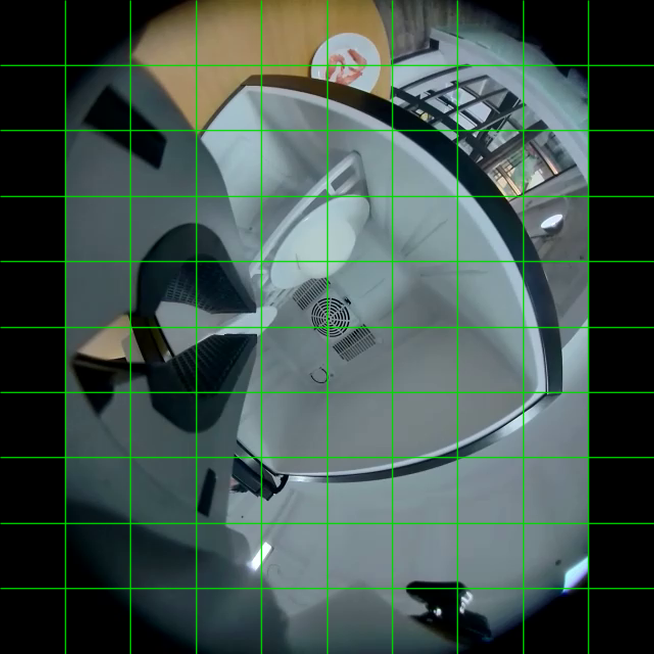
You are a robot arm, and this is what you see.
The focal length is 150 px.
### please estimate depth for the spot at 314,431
Approximately 235 mm

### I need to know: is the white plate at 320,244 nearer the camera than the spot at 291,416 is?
Yep

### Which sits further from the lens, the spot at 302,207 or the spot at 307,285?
The spot at 307,285

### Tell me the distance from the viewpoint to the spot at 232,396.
Approximately 65 mm

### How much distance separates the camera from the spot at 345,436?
Approximately 180 mm

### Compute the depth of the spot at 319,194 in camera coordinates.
Approximately 108 mm

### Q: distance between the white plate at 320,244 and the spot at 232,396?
Approximately 150 mm

